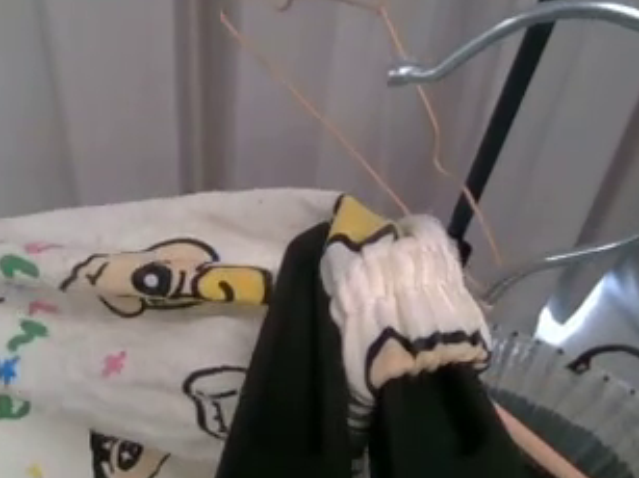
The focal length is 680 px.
closer to viewer pixel (519, 327) vs pixel (279, 175) = pixel (279, 175)
pixel (433, 154) distance from lens = 1.2 m
pixel (540, 231) depth from viewpoint = 1.4 m
